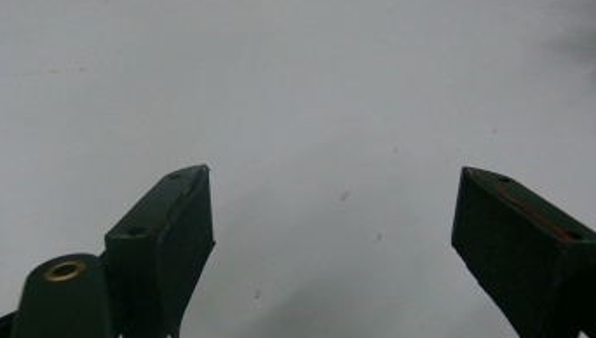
Can you tell how far the spot at pixel column 516, row 20 is from the camera? Tell me briefly.
248 mm.

Measured from the camera, is the spot at pixel column 75, row 13 farther than the spot at pixel column 2, row 194?
yes

From this vantage point, how far off is the spot at pixel column 314, row 33? Answer in a sentence.
The depth is 229 mm.

